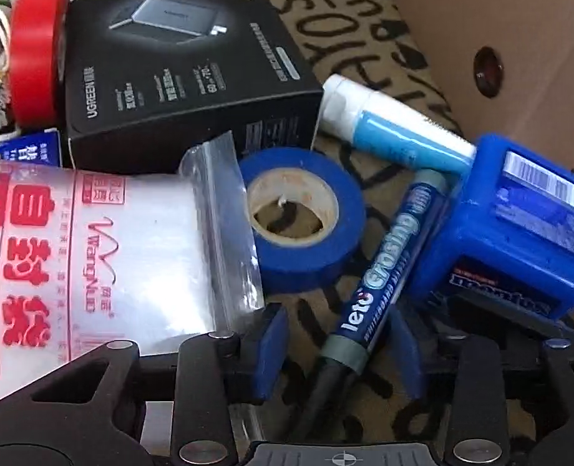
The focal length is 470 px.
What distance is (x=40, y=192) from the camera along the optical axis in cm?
13.0

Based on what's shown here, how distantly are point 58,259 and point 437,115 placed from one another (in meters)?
0.201

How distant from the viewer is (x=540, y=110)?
177mm

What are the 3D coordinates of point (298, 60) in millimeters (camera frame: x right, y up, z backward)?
(4, 71, -184)

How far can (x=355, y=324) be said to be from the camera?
152 millimetres

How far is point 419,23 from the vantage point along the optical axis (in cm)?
26.7

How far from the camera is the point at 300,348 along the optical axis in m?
0.162

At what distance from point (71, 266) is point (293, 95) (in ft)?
0.336

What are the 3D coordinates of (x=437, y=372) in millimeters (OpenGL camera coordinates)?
(31, -29, -91)

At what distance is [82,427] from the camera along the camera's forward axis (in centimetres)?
6.7

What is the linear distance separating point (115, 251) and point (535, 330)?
119 millimetres

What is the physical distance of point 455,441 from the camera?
0.206ft

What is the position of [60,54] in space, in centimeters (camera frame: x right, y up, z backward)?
(-10.0, 7.5, -17.4)

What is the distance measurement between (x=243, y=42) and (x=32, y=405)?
163 mm

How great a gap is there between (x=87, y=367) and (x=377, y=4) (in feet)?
0.976

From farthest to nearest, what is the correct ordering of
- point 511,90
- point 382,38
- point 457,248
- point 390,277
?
point 382,38 → point 511,90 → point 390,277 → point 457,248

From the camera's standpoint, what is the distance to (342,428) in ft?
0.482

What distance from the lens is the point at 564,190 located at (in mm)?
147

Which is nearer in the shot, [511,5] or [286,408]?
[286,408]

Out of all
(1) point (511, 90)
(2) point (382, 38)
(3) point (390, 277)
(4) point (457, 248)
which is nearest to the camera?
(4) point (457, 248)

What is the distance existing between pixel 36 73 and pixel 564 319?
9.72 inches

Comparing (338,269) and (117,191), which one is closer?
(117,191)

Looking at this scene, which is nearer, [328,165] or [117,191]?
[117,191]
